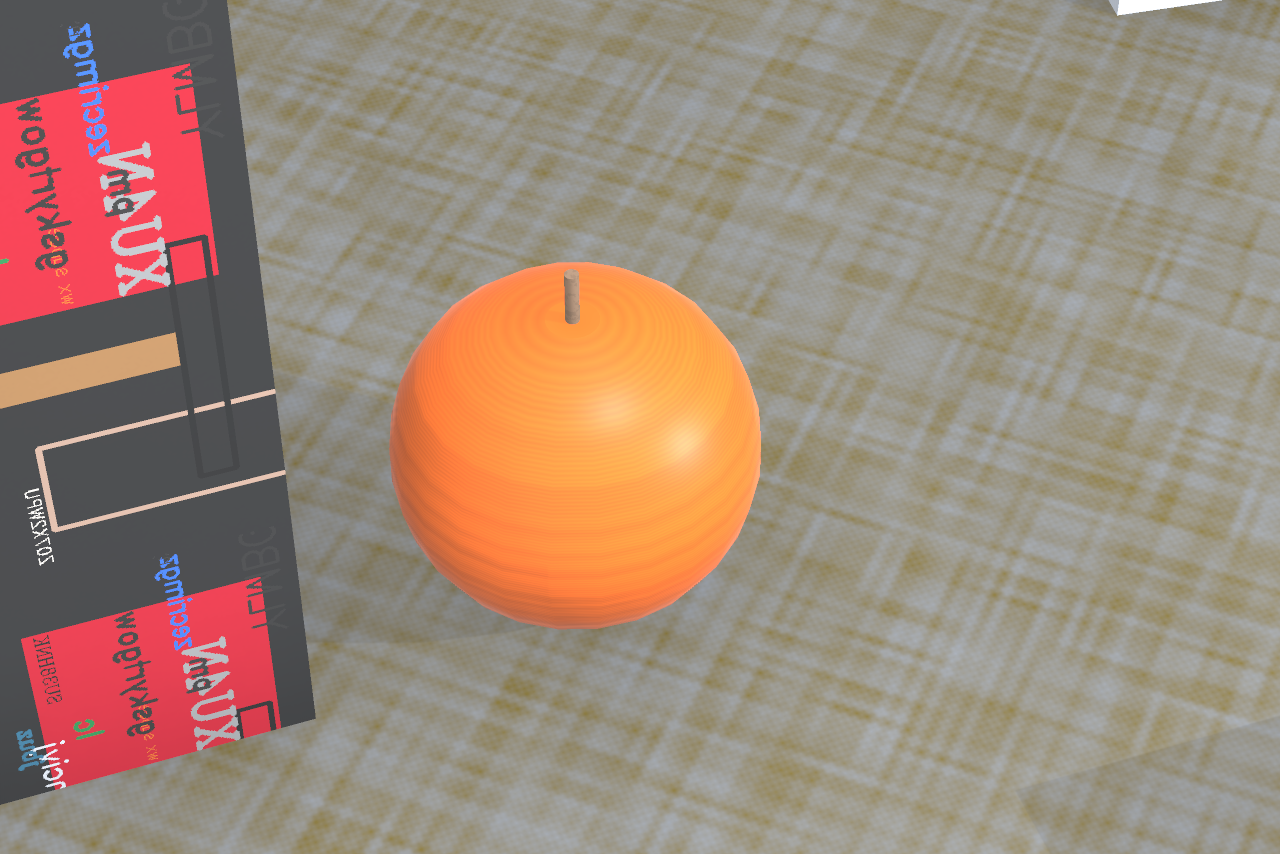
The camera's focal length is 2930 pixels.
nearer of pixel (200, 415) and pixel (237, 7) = Pixel (200, 415)
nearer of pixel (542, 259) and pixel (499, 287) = Pixel (499, 287)
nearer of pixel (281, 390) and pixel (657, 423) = Pixel (657, 423)
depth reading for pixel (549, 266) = 51 cm
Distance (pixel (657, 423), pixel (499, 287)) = 4 cm
